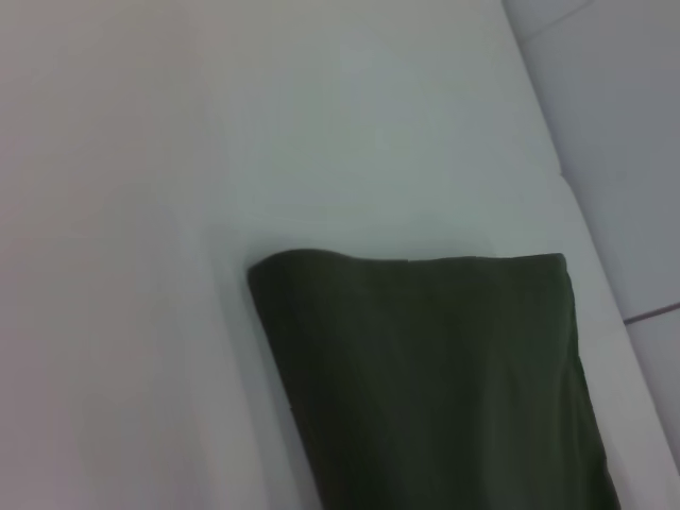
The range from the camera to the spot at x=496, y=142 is 58.4cm.
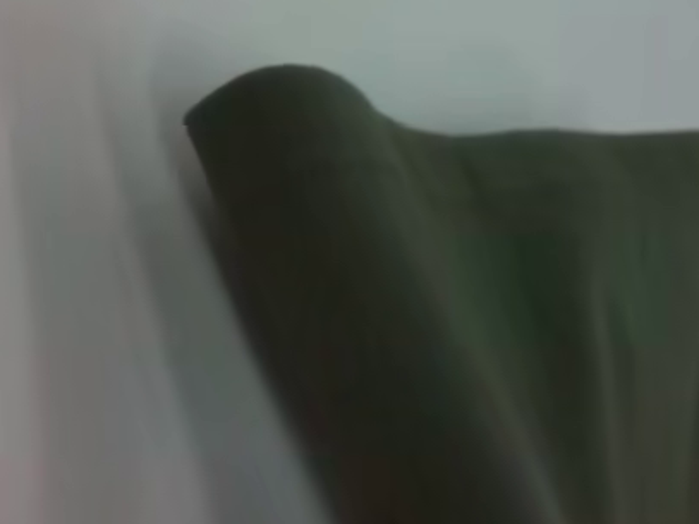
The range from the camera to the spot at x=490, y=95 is 34.5cm.
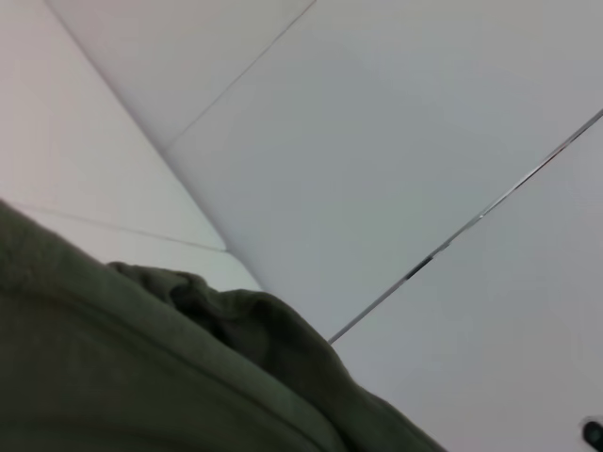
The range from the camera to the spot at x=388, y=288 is 72.7cm.
